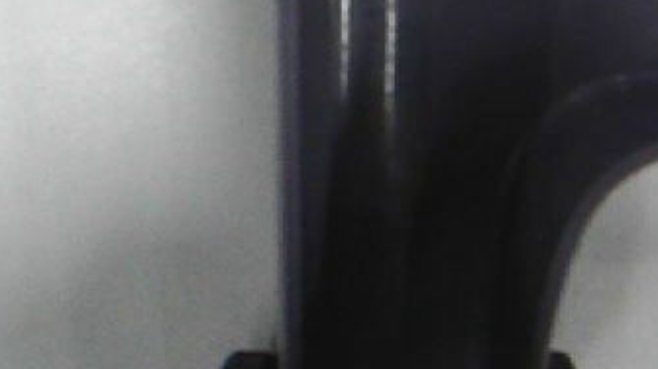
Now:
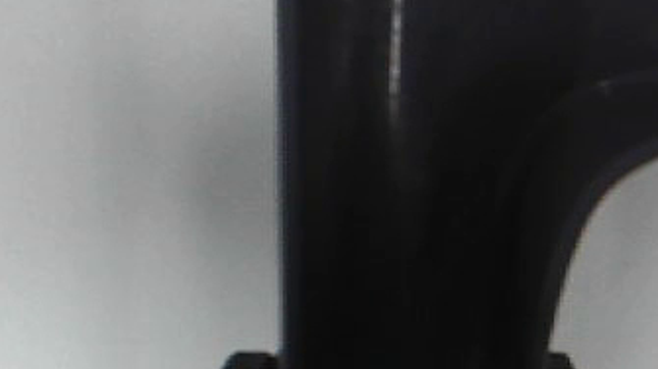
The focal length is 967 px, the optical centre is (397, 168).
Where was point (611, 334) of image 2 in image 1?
out of view
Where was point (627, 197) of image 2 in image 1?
out of view
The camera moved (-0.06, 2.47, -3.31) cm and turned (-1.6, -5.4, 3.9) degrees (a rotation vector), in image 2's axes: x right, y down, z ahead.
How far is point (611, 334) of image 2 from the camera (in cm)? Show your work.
Same point in image 1: out of view, so can't triangulate
Depth by eye ≈ 18.1 cm
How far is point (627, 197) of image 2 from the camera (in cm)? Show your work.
Same point in image 1: out of view, so can't triangulate
Depth by eye ≈ 17.0 cm
